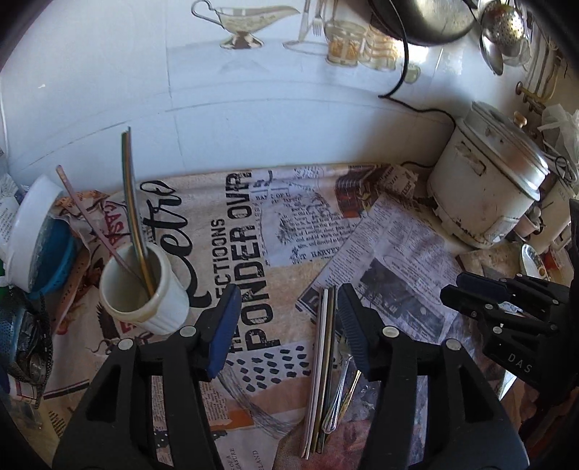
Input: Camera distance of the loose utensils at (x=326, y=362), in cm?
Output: ~24.0 centimetres
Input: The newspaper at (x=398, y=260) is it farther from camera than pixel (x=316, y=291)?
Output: yes
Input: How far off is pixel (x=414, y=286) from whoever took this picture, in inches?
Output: ~12.6 inches
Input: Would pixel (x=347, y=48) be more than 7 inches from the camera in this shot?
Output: yes
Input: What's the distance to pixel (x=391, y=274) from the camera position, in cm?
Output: ~32.9 centimetres
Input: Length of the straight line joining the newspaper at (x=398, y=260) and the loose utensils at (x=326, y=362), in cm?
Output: ~21.1 centimetres
